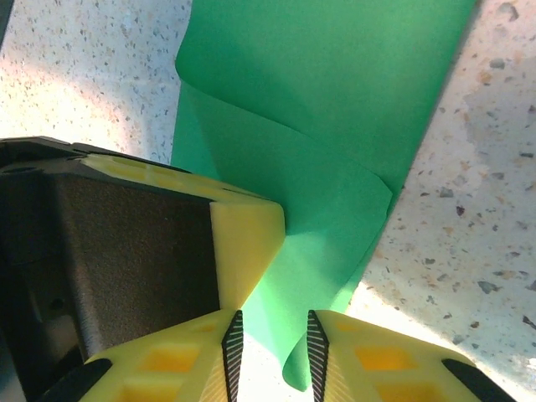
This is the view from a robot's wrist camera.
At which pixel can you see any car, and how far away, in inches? not in this picture
